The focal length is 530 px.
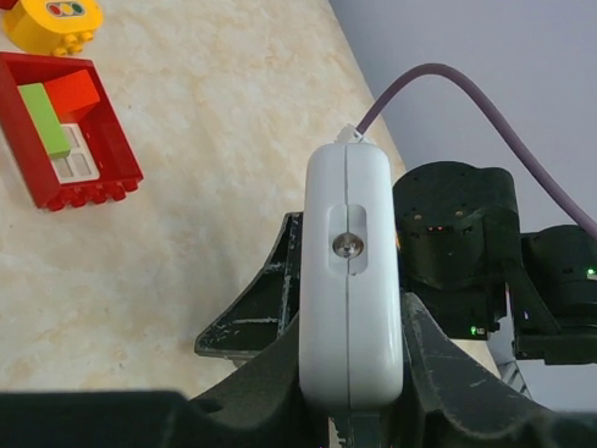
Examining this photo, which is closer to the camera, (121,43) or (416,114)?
(121,43)

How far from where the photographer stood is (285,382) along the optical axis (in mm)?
90

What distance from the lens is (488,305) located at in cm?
31.8

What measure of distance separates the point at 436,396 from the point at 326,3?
2.804ft

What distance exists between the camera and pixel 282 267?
372mm

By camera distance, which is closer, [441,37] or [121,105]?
[121,105]

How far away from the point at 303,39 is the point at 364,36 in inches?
7.74

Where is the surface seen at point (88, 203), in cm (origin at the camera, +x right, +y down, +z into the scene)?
(-14.8, -1.5, 39.8)

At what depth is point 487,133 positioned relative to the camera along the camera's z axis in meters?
0.794

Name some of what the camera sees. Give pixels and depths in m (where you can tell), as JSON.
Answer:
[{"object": "white remote", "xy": [353, 261], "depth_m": 0.092}, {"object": "purple cable", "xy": [436, 68]}, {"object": "green block", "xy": [43, 121], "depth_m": 0.370}]

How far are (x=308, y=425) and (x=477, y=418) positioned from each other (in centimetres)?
3.9

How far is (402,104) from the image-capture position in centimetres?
86.4

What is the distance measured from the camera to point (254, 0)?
26.92 inches

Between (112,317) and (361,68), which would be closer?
(112,317)

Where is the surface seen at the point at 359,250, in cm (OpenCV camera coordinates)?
(1.1, 0.5, 9.3)

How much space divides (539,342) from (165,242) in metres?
0.287

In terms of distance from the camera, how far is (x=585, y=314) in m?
0.282

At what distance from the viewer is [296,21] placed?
2.446 ft
